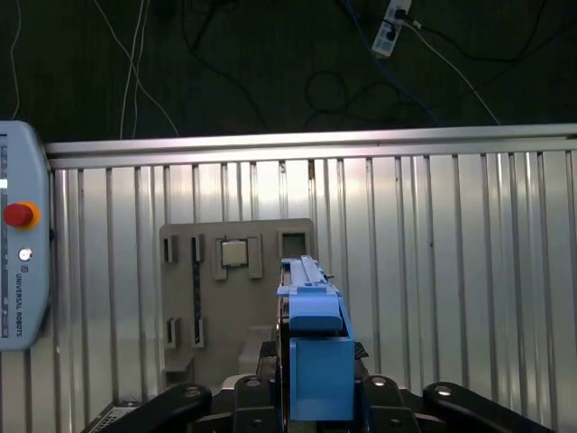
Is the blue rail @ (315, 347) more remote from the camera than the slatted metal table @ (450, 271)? no
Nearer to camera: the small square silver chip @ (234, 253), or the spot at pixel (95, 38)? It's the small square silver chip @ (234, 253).
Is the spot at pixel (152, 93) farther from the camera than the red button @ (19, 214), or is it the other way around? The spot at pixel (152, 93) is further.
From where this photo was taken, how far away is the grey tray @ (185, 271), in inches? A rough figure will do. Depth: 19 in.
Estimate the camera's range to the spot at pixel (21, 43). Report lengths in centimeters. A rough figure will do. Around 134 cm.
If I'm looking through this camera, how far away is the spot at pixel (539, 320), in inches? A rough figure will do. The camera is 19 in from the spot at pixel (539, 320).
